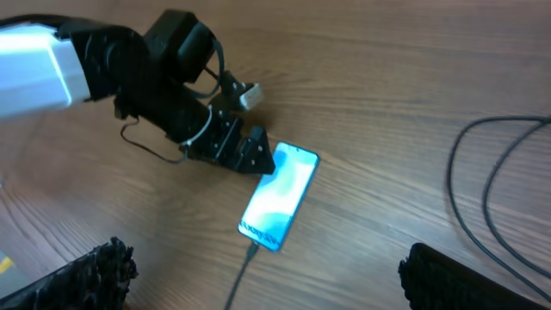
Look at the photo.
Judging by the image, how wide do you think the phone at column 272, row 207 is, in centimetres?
About 7.3 centimetres.

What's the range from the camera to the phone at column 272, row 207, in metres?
I'd estimate 0.422 metres.

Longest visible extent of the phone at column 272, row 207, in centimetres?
About 15.6 centimetres.

